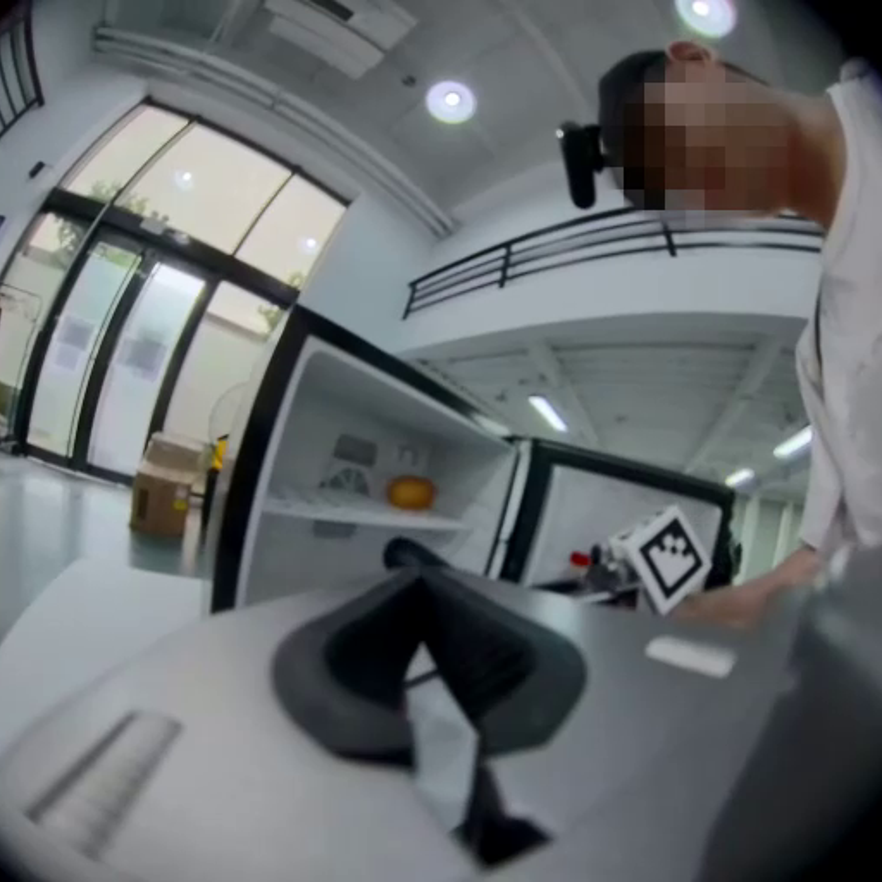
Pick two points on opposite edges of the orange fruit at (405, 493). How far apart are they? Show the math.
True span ~ 8.7 cm
Opposite edges: (386, 493), (434, 493)
Apparent span = 434 - 386 = 48 px
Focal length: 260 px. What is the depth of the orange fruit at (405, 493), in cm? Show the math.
Distance from the camera = focal length * true span / apparent span = 260 * 8.7 / 48 = 47.1 cm
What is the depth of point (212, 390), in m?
2.384
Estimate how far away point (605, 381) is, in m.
2.487
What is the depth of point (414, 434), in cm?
52.7
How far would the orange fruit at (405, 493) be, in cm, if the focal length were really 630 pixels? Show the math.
Distance from the camera = focal length * true span / apparent span = 630 * 8.7 / 48 = 114.2 cm
